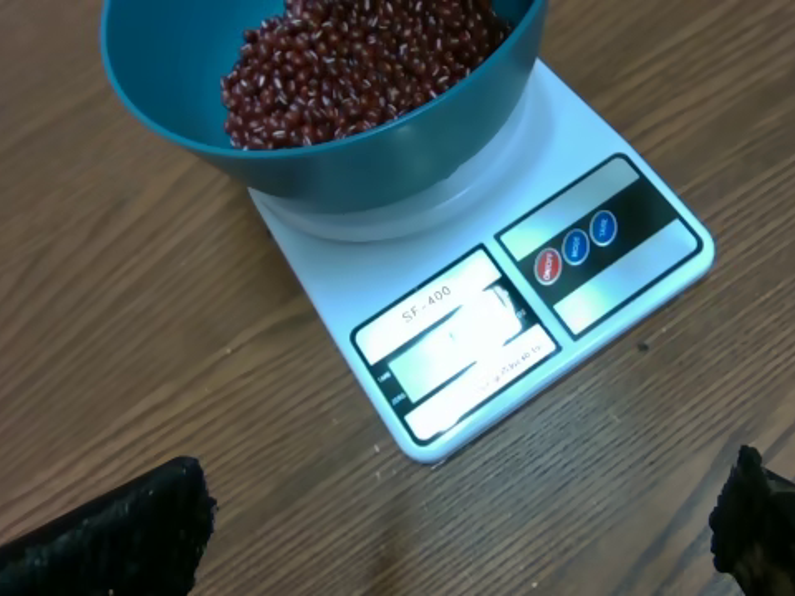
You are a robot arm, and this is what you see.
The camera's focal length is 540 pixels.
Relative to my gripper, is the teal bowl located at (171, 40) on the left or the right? left
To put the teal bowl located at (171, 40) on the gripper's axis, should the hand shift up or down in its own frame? up
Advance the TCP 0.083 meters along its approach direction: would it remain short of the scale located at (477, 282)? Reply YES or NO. YES.
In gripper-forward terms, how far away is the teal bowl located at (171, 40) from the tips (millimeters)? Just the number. 173
